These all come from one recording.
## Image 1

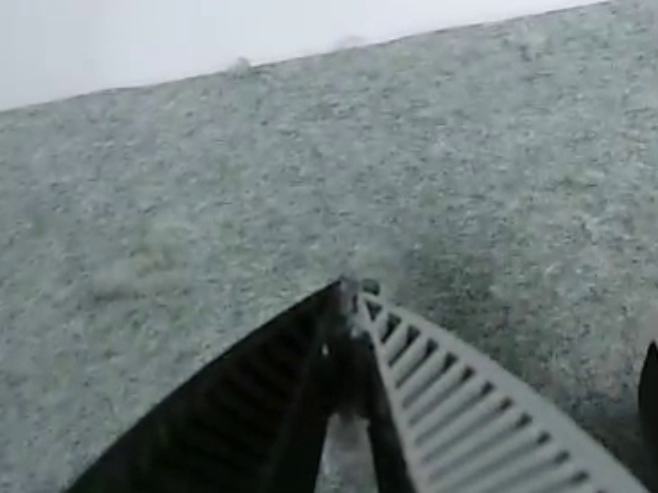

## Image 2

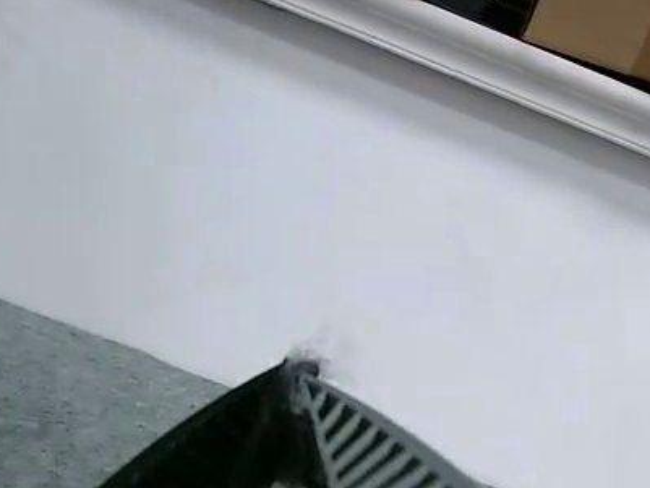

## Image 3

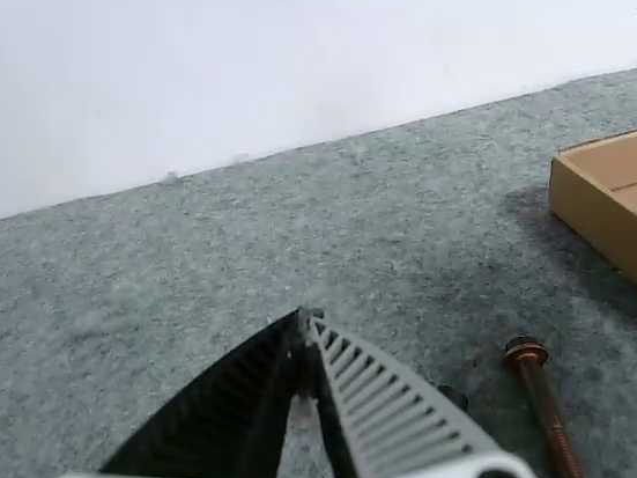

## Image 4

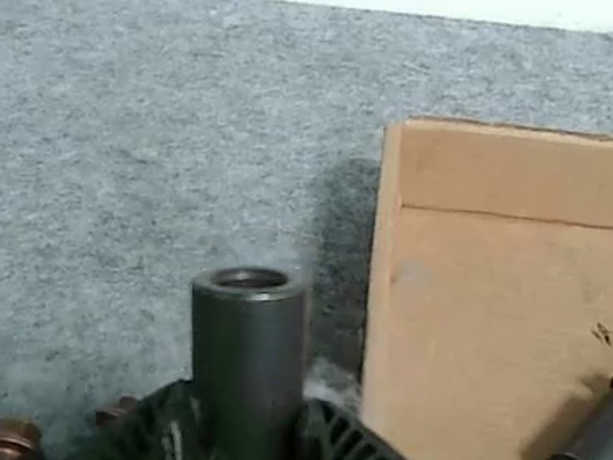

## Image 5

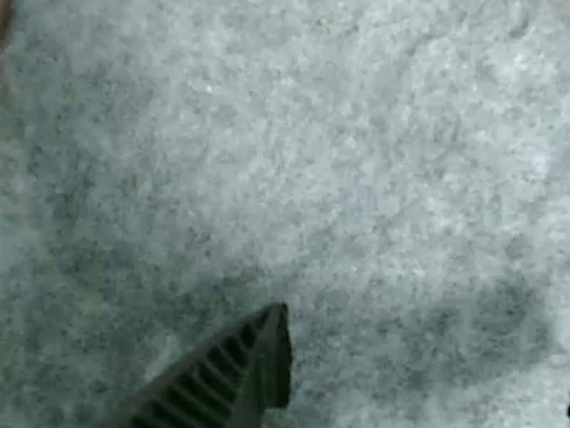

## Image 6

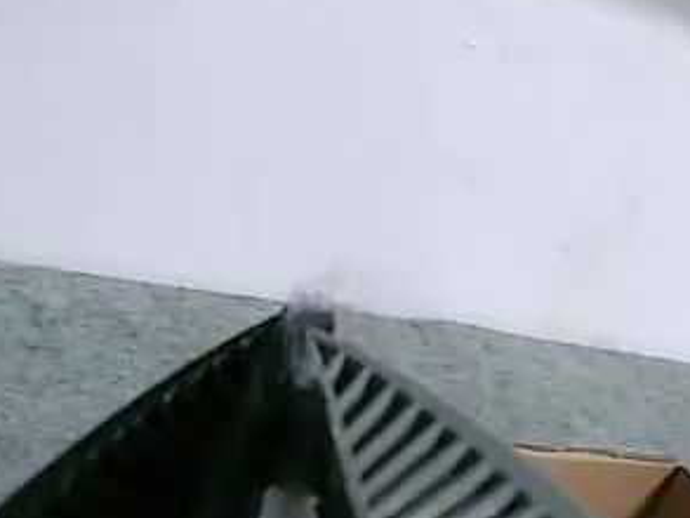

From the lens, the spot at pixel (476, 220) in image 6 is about 59.5 cm away.
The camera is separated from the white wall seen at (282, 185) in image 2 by 46.5 cm.
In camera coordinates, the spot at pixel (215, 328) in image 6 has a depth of 50.8 cm.
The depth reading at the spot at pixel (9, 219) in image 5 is 15.2 cm.
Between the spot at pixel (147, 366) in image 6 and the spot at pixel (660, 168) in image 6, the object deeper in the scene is the spot at pixel (660, 168) in image 6.
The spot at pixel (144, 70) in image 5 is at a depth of 15.0 cm.
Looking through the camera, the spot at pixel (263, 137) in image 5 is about 14.3 cm away.
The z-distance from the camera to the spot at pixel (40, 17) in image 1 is 44.7 cm.
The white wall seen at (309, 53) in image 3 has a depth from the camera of 43.9 cm.
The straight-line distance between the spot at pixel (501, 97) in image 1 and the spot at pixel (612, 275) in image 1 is 13.8 cm.
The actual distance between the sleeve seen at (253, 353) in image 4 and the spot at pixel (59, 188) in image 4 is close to 21.5 cm.
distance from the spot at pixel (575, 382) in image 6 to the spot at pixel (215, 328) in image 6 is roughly 22.0 cm
